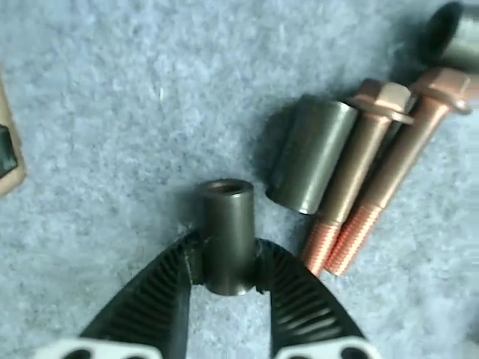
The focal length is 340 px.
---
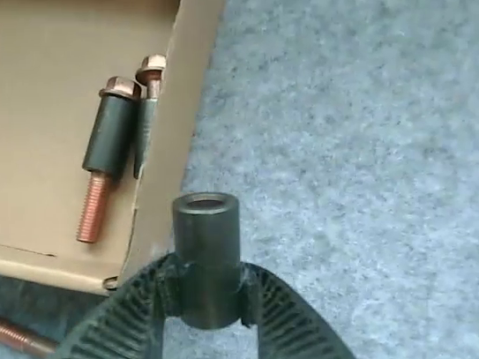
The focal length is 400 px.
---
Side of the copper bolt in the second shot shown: left.
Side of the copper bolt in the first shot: right.
